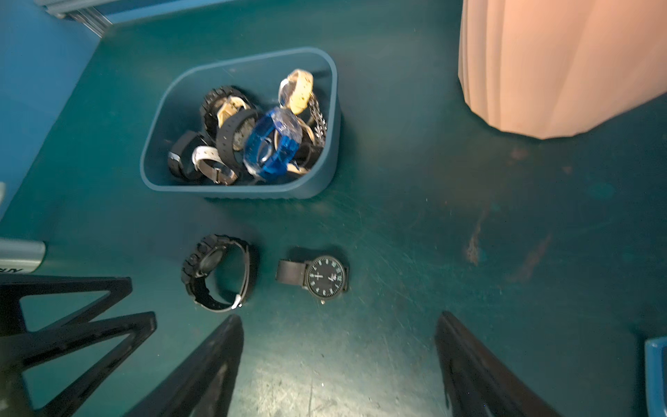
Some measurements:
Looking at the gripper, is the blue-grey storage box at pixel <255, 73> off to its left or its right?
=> Left.
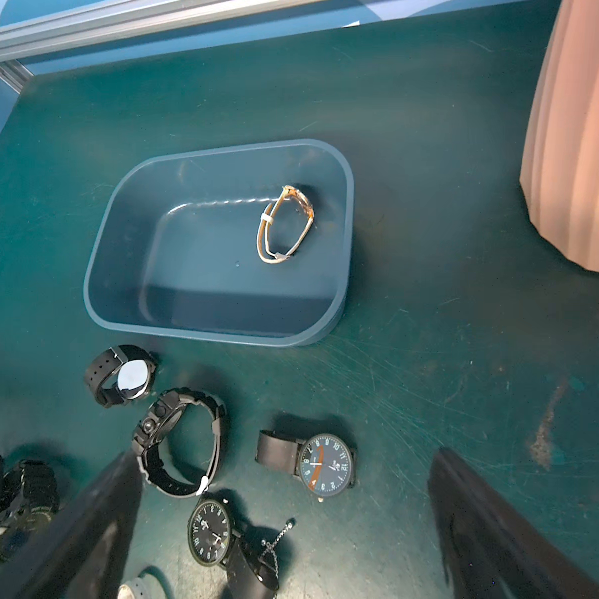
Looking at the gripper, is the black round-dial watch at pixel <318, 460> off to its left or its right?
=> Right.
